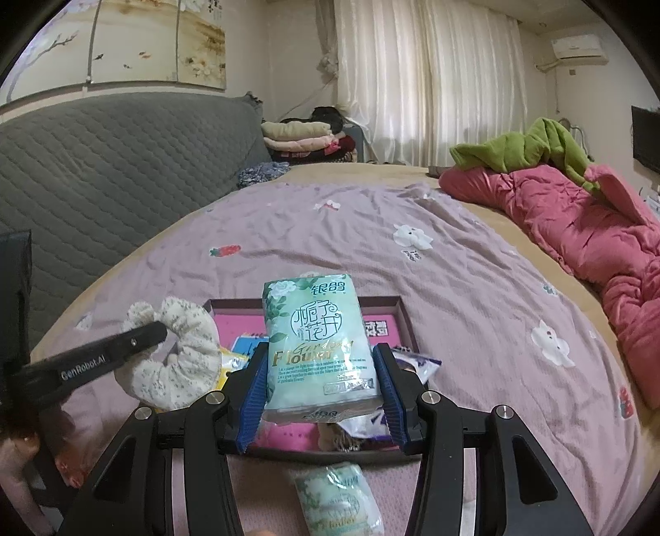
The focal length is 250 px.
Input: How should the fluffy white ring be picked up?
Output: Pinch it gently by its fabric.
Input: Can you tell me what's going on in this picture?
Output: A black gripper holds a soft, mint-green floral pack above a bed, with a pink-bottomed tray, a fluffy white scrunchie and bedding around it.
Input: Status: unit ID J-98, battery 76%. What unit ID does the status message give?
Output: J-98
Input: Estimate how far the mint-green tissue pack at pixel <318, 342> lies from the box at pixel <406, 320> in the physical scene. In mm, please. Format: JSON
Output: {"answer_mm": 232}
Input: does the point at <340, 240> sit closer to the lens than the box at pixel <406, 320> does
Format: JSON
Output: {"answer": false}
